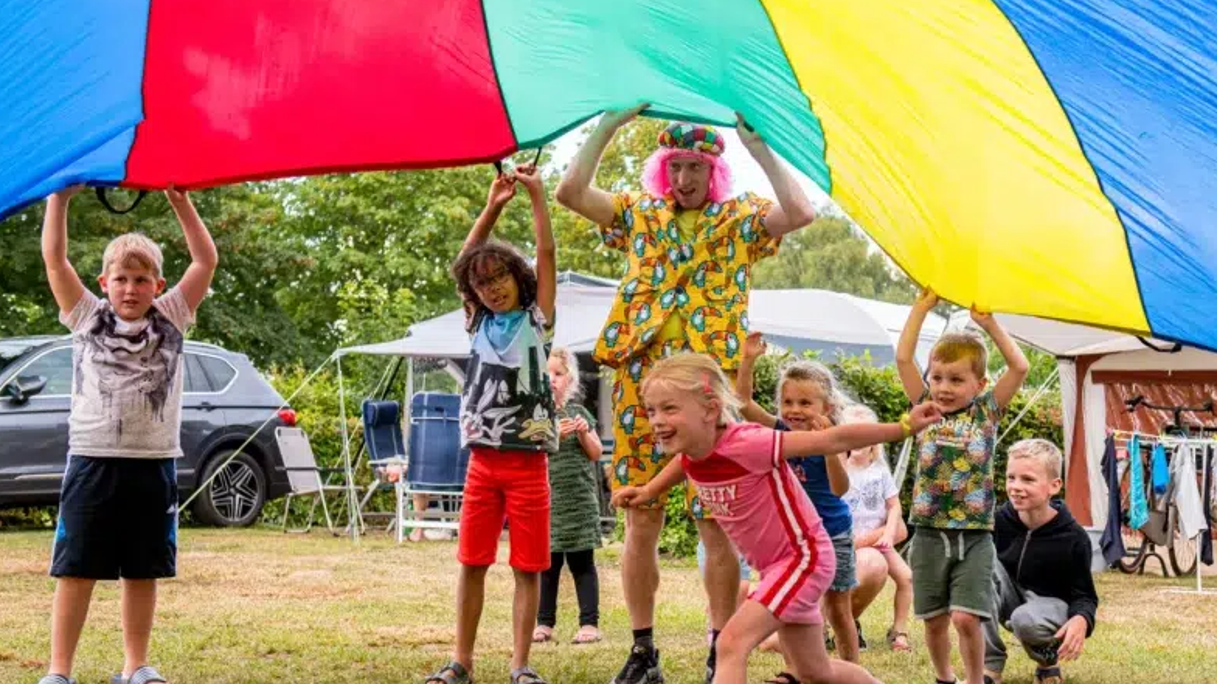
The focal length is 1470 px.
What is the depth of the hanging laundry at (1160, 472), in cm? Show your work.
Edges: (1158, 444), (1161, 495)
Physical span ≈ 37.6 cm
Span in the image = √((1161 − 1158)² + (495 − 444)²) = 51 px
Depth = focal length × physical span / span in the image = 1470 × 37.6 / 51 = 1083.8 cm
